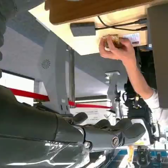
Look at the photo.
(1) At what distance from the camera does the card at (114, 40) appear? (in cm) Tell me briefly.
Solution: In camera coordinates, the card at (114, 40) has a depth of 51.7 centimetres.
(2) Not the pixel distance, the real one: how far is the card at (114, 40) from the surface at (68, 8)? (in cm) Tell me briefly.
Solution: Going straight from the card at (114, 40) to the surface at (68, 8) covers 35.1 centimetres.
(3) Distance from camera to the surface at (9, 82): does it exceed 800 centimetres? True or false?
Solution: false
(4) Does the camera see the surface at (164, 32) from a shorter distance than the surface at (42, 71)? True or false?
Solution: true
